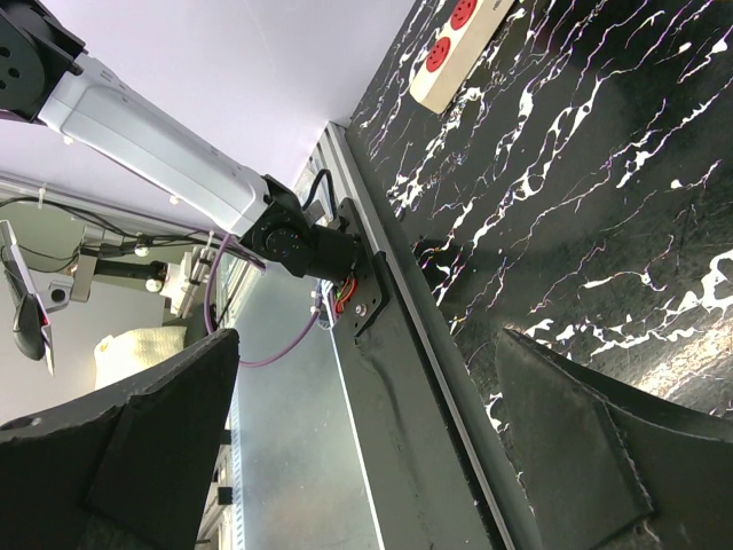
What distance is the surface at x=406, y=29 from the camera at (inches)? ~23.6 inches.
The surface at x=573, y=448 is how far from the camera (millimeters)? ~92 millimeters.
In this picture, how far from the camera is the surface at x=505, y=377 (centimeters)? ~13.9 centimeters.
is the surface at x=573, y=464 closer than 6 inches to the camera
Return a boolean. True
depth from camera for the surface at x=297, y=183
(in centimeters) ~82.8 centimeters.
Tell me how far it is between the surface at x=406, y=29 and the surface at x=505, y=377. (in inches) ~23.2 inches.
